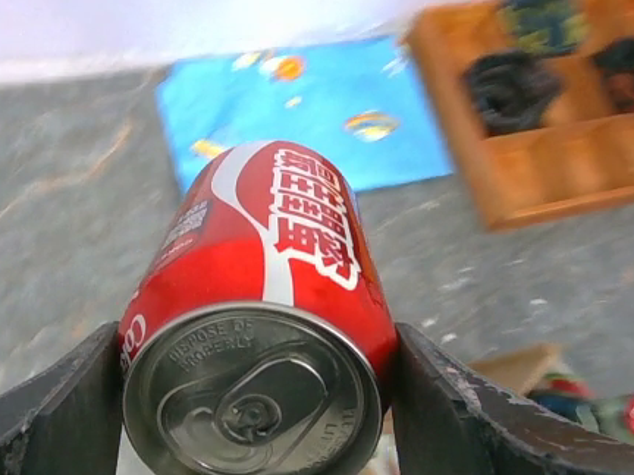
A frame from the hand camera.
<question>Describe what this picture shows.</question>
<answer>A gripper holds a red and white soft drink can with its metal top facing the camera, above a grey surface with a blue printed item and an orange-brown divided tray in the blurry background.</answer>
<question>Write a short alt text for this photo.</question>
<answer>A red soda can held between two dark gripper fingers over a grey surface.</answer>
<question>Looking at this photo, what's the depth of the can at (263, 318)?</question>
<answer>roughly 10.7 centimeters</answer>
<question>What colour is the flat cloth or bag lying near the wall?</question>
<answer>It is bright blue, with a few small colourful designs on it.</answer>
